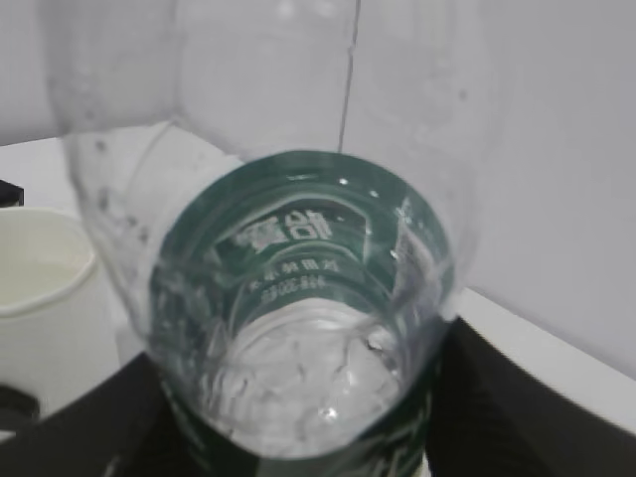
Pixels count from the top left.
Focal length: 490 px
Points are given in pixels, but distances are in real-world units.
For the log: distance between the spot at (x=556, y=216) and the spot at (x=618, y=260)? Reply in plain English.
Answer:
They're about 2 inches apart.
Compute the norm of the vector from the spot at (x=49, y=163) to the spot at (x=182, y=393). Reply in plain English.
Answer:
I'd say 27 inches.
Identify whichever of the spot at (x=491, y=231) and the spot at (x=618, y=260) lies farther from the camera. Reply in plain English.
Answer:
The spot at (x=491, y=231), it's more distant.
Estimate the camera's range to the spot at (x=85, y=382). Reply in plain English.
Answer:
About 10 inches.
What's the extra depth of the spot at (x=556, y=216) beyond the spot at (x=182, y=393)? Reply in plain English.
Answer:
About 12 inches.
